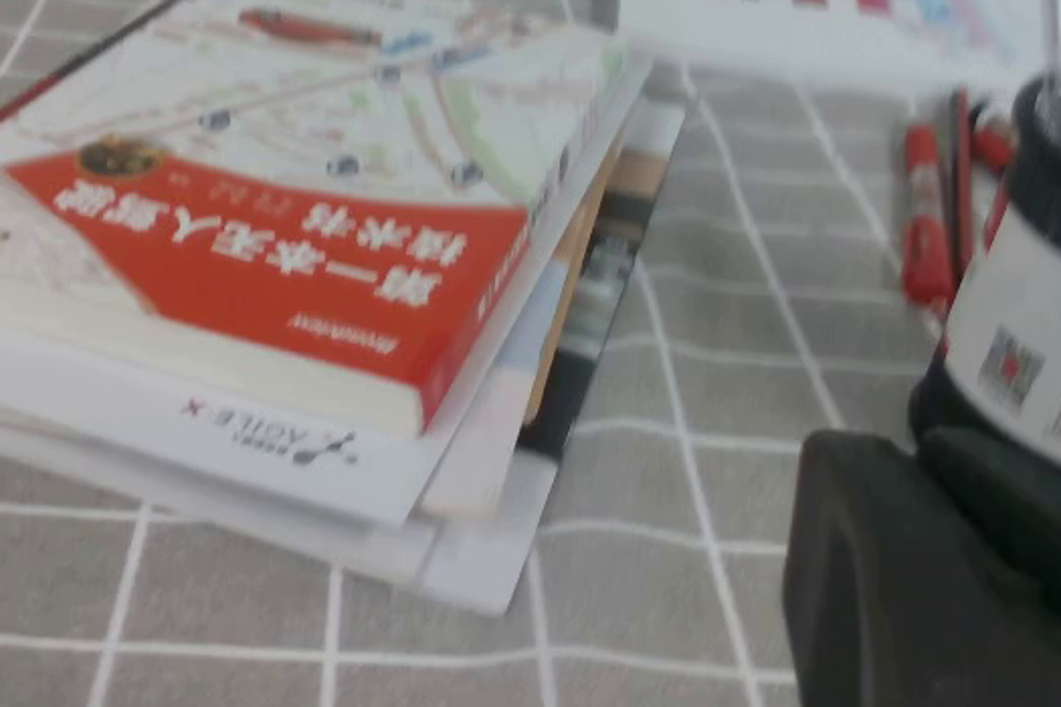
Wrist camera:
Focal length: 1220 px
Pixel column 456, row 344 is 0.03 metres above the work surface.
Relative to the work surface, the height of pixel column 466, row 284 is 0.03 metres.
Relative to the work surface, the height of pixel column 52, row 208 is 0.03 metres.
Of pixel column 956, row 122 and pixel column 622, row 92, pixel column 622, row 92 is higher.
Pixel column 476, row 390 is 0.02 metres above the work surface.
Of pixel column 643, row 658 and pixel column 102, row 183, pixel column 643, row 658 is lower.
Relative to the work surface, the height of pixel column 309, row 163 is 0.03 metres.
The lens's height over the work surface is 0.23 metres.
